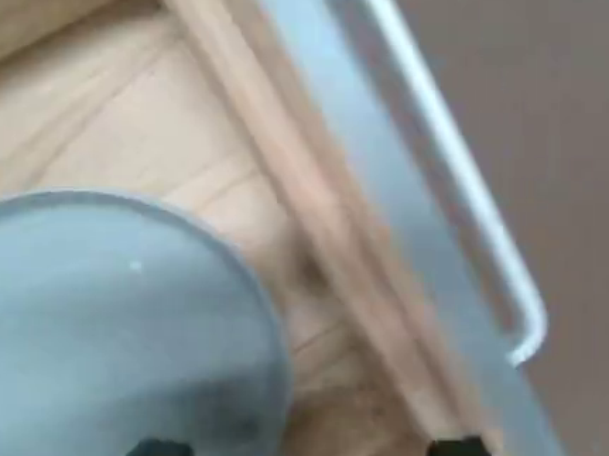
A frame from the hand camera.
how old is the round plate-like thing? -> can't tell from the photo
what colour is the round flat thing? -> It's a bluish grey.
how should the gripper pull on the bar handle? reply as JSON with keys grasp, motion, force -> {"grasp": "close fingers around the bar", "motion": "pull slowly, straight along the slide direction", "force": "gentle"}
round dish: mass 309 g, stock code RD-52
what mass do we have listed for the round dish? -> 309 g
Looking at this photo, what's the depth of the pale round IKEA plate seen at (62, 342) in cm? -> 26.2
